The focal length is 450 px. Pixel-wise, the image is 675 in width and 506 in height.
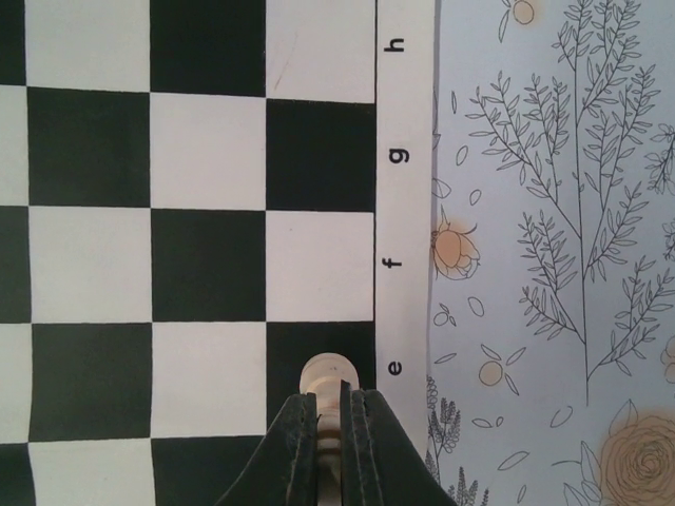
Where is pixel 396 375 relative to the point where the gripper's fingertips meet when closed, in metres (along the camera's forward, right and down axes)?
(0.064, 0.021, 0.008)

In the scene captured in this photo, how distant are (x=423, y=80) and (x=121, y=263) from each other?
11.8 centimetres

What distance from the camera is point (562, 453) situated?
0.172 metres

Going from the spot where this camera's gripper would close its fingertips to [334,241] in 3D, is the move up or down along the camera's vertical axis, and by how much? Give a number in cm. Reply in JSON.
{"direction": "up", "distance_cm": 3.8}

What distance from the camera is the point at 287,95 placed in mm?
151

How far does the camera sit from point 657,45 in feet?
0.566

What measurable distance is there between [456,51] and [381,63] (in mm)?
28

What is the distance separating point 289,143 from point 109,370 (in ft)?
0.311

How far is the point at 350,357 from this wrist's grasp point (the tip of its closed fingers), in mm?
62

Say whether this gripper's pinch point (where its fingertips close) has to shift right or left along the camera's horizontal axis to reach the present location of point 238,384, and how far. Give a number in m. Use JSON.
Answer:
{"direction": "left", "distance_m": 0.033}

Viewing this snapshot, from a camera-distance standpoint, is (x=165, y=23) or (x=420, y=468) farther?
(x=165, y=23)

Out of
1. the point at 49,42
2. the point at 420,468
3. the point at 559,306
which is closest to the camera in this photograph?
the point at 420,468

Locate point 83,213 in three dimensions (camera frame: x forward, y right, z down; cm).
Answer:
(14.2, -8.1, -1.3)

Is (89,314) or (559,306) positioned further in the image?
(559,306)

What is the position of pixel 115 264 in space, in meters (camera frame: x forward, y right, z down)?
(0.144, -0.072, 0.004)

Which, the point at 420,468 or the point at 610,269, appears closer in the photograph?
the point at 420,468

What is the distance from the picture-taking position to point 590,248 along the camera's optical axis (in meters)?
0.171

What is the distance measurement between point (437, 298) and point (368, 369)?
0.114 ft

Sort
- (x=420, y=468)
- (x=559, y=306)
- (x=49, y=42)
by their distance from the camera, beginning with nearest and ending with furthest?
1. (x=420, y=468)
2. (x=49, y=42)
3. (x=559, y=306)

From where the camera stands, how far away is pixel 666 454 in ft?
0.585

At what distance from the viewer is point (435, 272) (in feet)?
0.531

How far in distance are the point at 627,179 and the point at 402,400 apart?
118mm

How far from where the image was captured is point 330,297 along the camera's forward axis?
15.5cm

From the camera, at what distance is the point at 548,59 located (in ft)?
0.544

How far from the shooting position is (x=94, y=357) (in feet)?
0.471

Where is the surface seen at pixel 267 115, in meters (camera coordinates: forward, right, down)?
(0.150, -0.023, -0.046)

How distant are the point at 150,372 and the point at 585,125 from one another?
0.582 ft
